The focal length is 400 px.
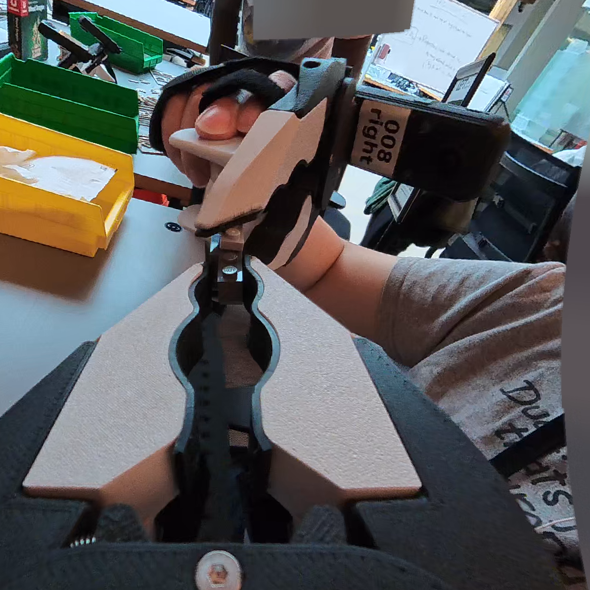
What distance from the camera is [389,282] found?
47.8 centimetres

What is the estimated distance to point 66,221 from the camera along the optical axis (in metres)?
0.54

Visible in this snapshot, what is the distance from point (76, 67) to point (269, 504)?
107.7 centimetres

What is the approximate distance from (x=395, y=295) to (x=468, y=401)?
0.447 ft

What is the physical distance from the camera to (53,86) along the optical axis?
0.86 m

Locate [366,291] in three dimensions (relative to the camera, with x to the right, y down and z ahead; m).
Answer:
(0.080, -0.004, 0.491)

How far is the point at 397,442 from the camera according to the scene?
0.245ft

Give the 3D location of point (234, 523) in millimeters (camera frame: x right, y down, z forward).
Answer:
(-61, 222, 380)

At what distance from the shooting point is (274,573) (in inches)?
1.98

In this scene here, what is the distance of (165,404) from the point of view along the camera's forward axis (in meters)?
0.08

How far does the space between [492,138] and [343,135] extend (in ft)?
0.24

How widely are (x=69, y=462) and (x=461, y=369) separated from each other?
0.39 m

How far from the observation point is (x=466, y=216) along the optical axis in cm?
146.3

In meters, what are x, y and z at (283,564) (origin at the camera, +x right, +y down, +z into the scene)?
(-0.002, 0.035, 0.051)

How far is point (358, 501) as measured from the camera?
0.213 ft

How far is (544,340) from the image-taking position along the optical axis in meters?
0.38
